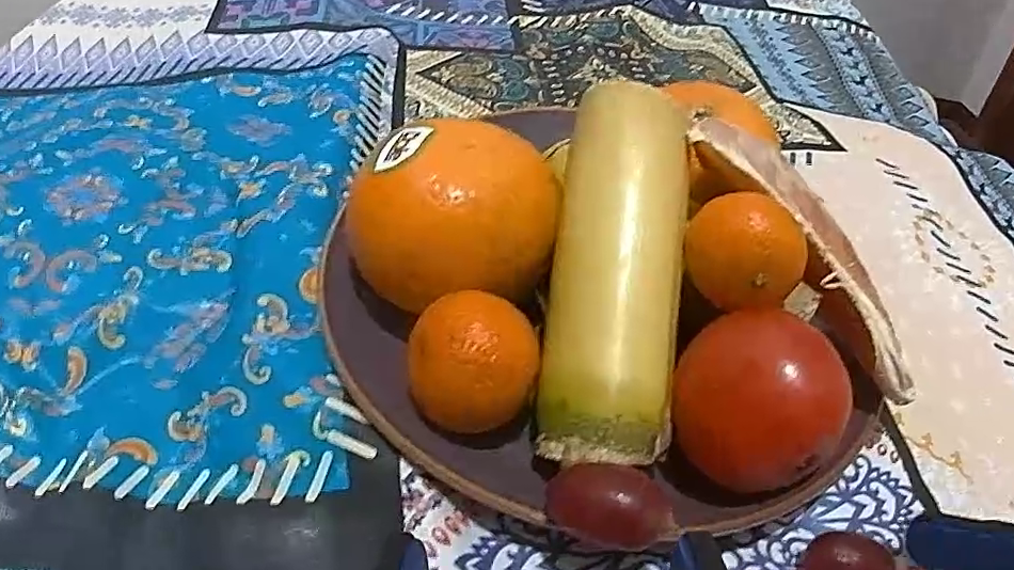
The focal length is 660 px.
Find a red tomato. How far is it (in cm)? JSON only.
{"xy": [760, 400], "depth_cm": 15.2}
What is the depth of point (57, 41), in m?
0.273
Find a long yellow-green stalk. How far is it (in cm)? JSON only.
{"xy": [618, 278], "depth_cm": 16.6}
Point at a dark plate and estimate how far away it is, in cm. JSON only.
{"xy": [381, 379], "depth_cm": 17.9}
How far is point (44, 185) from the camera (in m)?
0.198
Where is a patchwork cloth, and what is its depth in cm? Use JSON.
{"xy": [104, 251], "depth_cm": 19.3}
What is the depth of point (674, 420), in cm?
16.6
